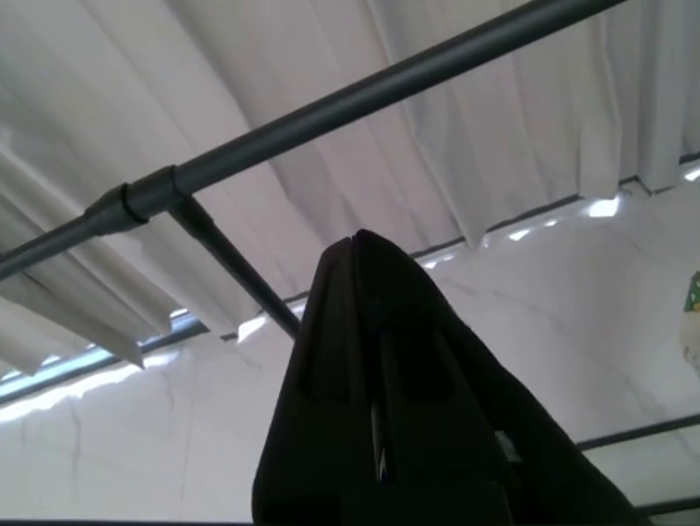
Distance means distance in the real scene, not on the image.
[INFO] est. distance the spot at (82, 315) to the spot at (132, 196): 1.43 m
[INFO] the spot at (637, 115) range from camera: 1.34 m
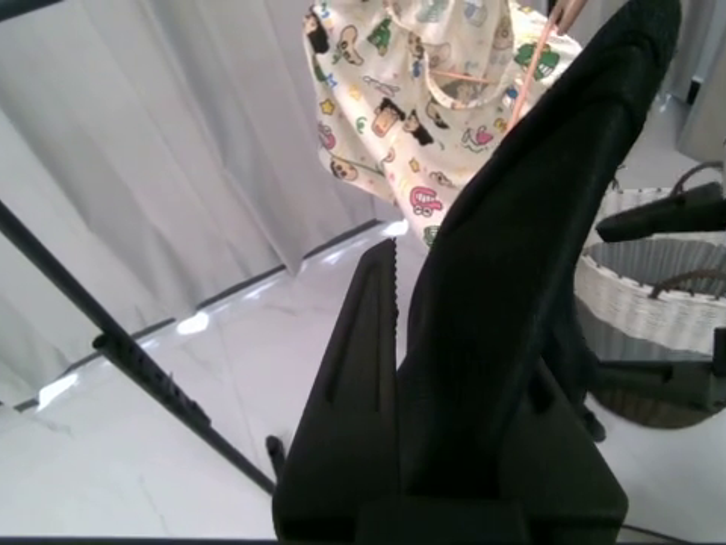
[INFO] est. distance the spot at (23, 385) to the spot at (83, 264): 0.44 m
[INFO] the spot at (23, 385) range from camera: 1.52 m
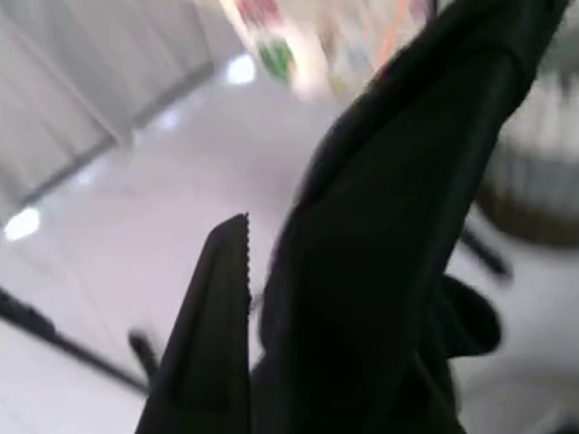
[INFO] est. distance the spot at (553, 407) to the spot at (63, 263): 1.18 m
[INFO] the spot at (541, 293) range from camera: 1.14 m
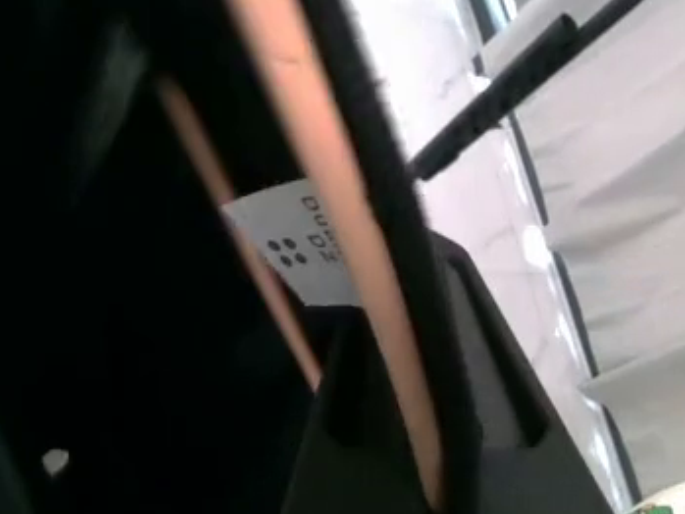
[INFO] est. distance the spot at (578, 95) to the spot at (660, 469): 0.93 m
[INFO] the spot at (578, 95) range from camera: 1.61 m
